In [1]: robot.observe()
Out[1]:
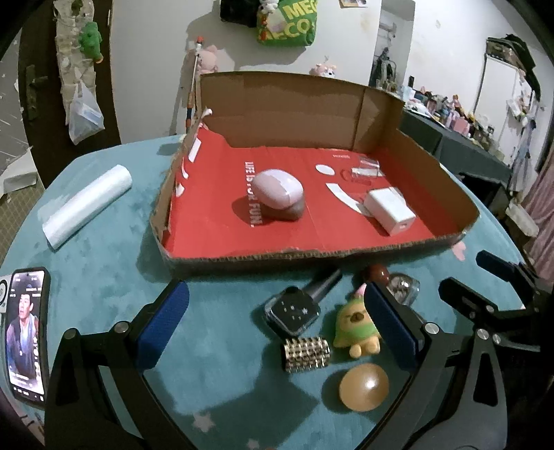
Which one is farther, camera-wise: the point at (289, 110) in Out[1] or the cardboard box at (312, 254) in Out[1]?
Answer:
The point at (289, 110) in Out[1]
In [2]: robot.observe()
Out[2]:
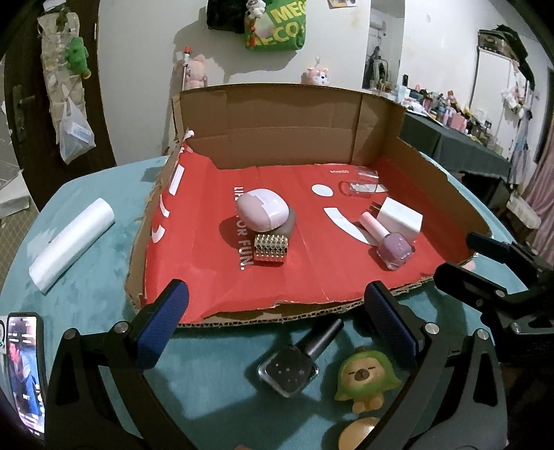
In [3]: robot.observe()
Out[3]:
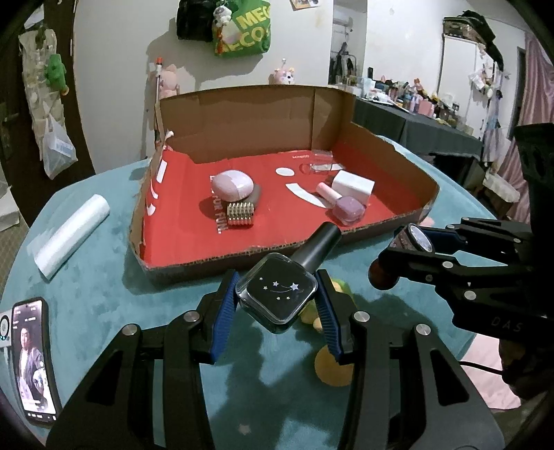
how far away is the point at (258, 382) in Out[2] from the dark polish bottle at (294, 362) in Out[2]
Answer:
0.033 m
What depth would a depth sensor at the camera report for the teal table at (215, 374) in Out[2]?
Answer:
0.124 m
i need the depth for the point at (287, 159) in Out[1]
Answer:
0.340 m
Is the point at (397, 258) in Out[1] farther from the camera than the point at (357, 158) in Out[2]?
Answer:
No
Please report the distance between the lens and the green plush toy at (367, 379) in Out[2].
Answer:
0.099 m
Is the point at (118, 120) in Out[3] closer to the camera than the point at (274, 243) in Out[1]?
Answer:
No
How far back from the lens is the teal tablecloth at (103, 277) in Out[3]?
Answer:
0.179 m
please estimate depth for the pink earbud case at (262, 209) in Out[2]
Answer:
0.194 m
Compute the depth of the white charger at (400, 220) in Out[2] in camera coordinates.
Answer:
0.224 m
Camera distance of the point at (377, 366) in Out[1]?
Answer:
0.114 m
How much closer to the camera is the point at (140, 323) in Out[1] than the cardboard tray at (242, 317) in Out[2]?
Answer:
0.066 m
